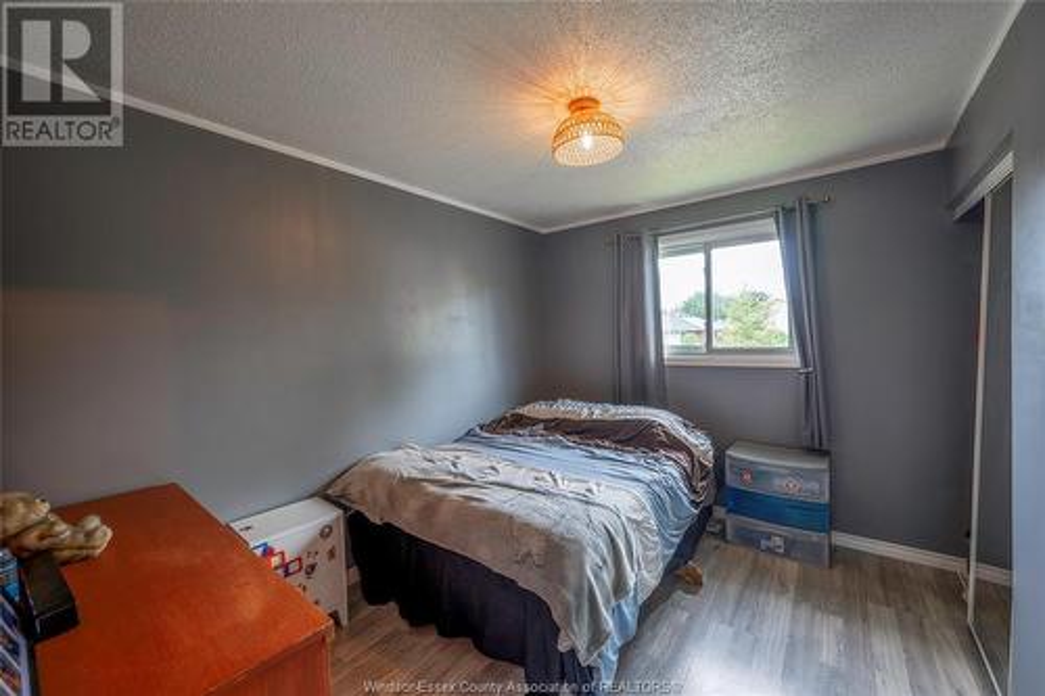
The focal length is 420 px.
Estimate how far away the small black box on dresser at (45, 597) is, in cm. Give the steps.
Opposite edges: (33, 553), (56, 636)
Physical size: about 18.2 cm
Size in pixels = sqrt((56 - 33)^2 + (636 - 553)^2) = 86 px
Distance = focal length * physical size / size in pixels = 420 * 18.2 / 86 = 88.9 cm
